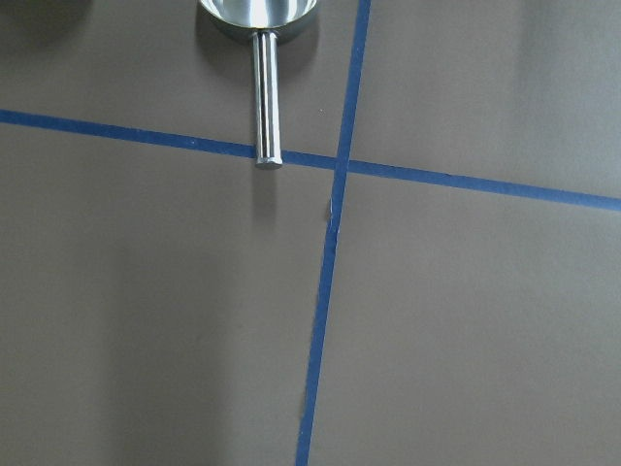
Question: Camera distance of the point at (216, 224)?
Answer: Estimated at 35.5 centimetres.

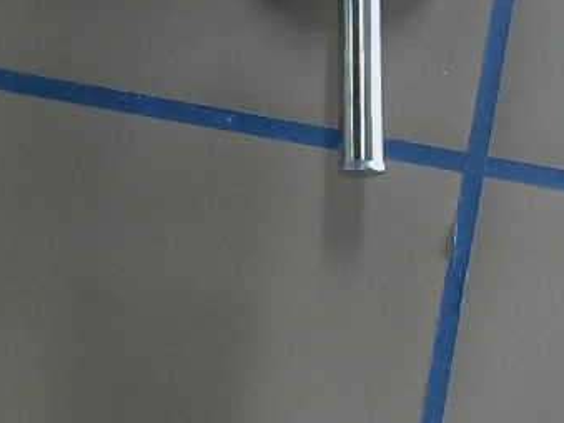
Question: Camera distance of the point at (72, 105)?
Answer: Estimated at 37.1 centimetres.

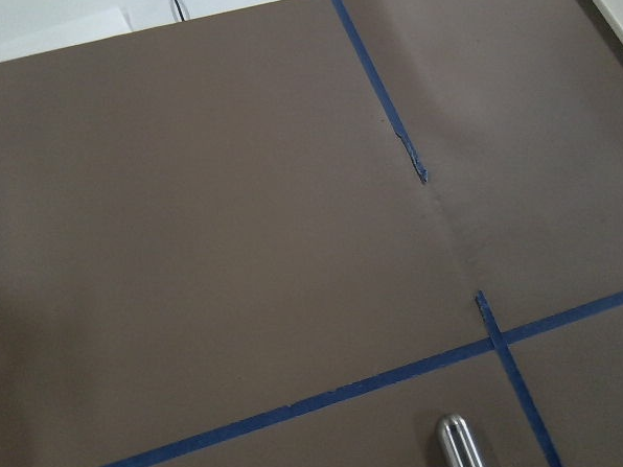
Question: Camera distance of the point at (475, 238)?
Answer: Estimated at 40.9 centimetres.

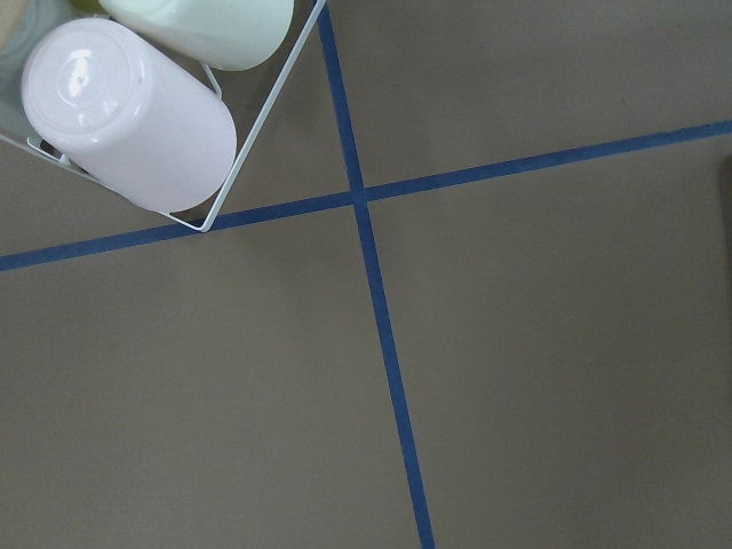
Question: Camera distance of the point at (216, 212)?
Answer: Estimated at 37.9 centimetres.

